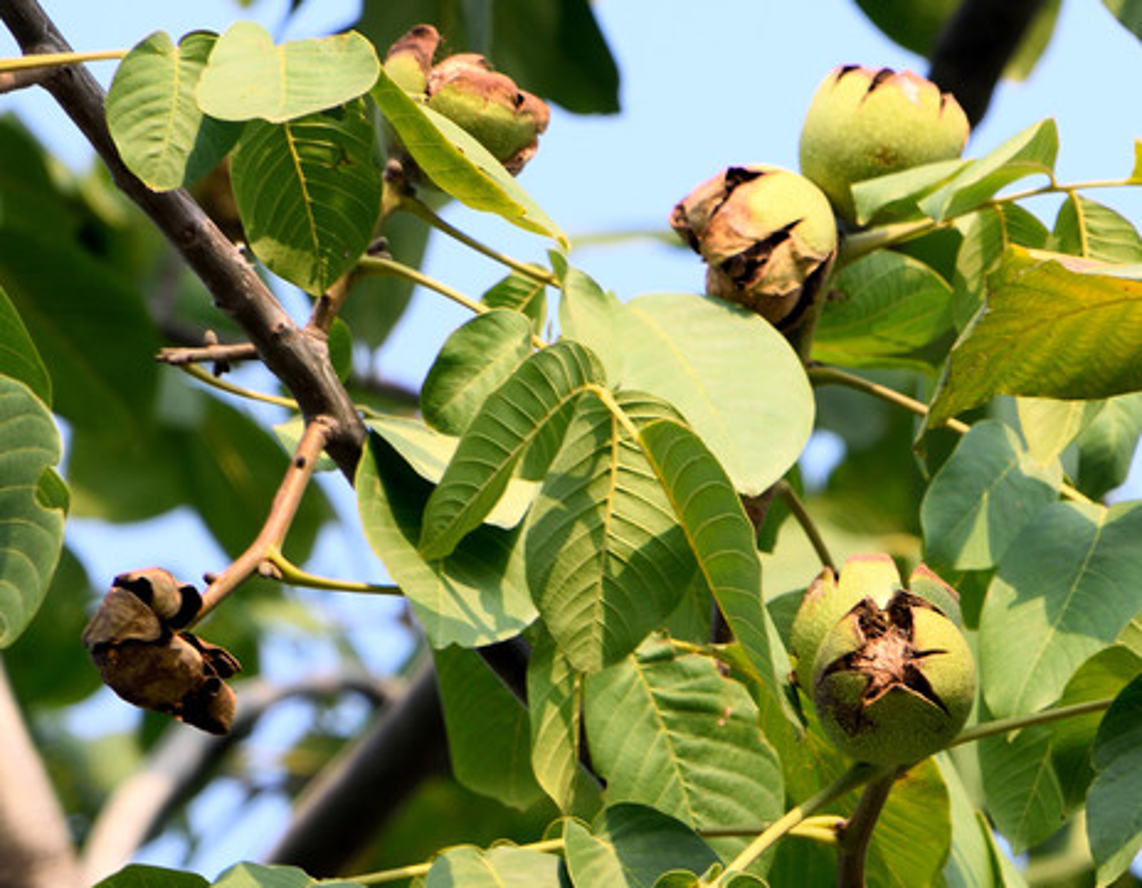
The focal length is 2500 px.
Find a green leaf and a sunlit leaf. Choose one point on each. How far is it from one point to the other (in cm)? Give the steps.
Green leaf: pixel (718, 543), depth: about 65.2 cm
Sunlit leaf: pixel (605, 538), depth: about 66.9 cm
Gap in the image plane: about 2.9 cm
Depth gap = 66.9 - 65.2 = 1.7 cm
Straight-line distance = sqrt(gap in the image plane^2 + depth gap^2) = sqrt(2.9^2 + 1.7^2) = 3.4 cm
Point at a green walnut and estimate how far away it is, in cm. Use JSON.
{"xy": [894, 682], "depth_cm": 66.0}
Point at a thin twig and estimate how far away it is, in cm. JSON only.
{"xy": [272, 521], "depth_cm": 65.7}
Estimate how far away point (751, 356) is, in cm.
74.2
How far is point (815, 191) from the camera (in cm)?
79.3
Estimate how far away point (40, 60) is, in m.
0.676
